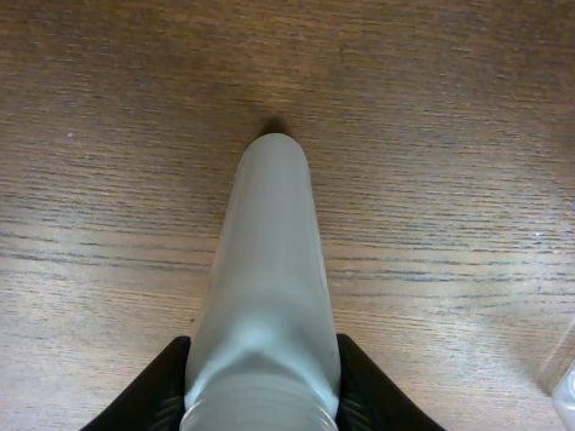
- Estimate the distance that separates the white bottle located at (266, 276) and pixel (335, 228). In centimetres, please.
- Looks like 8.6 centimetres.
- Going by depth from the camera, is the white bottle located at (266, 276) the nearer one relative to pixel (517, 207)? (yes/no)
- yes
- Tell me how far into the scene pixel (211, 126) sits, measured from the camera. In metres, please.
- 0.148 metres.
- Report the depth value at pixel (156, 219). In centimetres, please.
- Somewhere near 16.8 centimetres.
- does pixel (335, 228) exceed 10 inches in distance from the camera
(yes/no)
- no
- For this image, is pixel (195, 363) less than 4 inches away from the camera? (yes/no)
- yes
